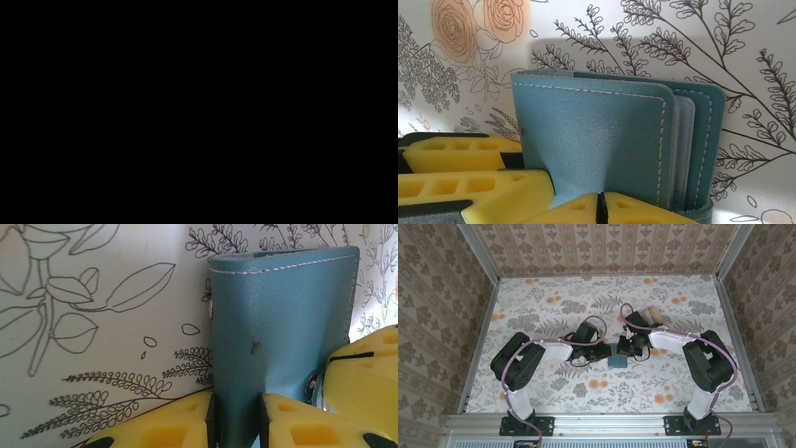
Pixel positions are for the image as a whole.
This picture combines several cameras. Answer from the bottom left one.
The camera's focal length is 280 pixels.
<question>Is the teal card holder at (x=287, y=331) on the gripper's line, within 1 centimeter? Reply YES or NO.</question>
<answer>NO.</answer>
